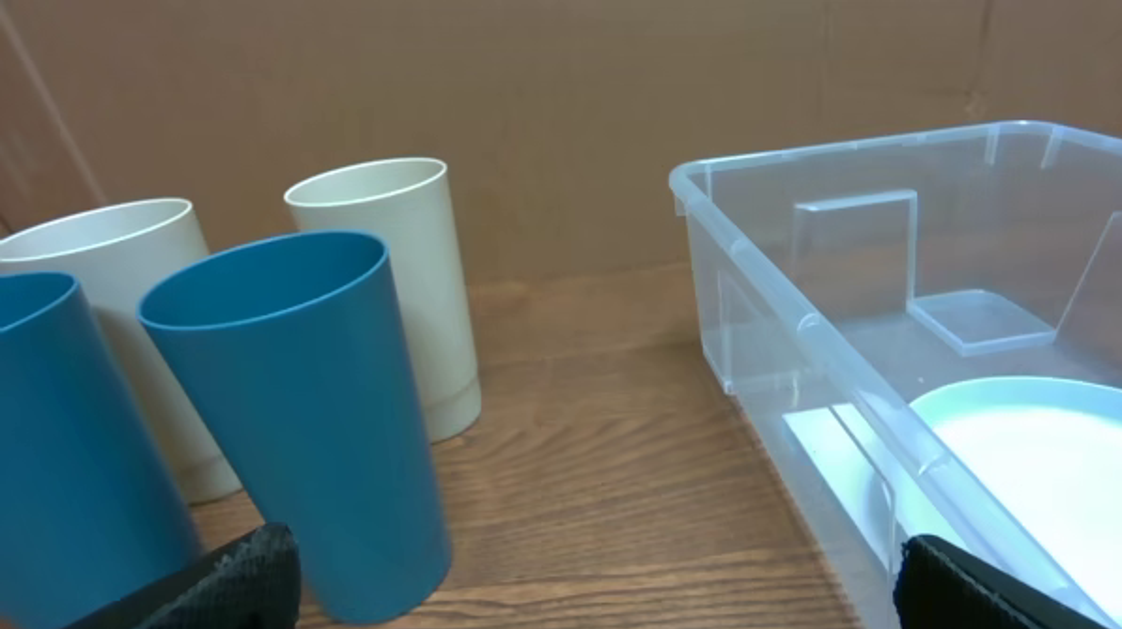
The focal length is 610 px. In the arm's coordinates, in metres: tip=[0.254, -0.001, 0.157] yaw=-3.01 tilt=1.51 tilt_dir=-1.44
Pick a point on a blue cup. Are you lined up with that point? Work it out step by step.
Blue cup: at (269, 320)
Where the gripper would land if it went straight down: below the image
Offset right in the image ≈ -0.109 m
Offset up in the image ≈ 0.110 m
Image right, in the arm's axes = (cos(yaw), sin(yaw)) = (cos(-3.01), sin(-3.01)) = (-0.991, -0.131)
Image up, in the arm's axes = (-sin(yaw), cos(yaw)) = (0.131, -0.991)
Move = offset right × image right + offset up × image up = -0.109 × (-0.991, -0.131) + 0.110 × (0.131, -0.991) = (0.122, -0.095) m
Goal = tip + move = (0.254, -0.001) + (0.122, -0.095) = (0.376, -0.096) m
Length of the move = √(0.122² + (-0.095)²) = 0.155 m
Lined up (within 0.02 m)? 0.155 ≥ 0.02, so no
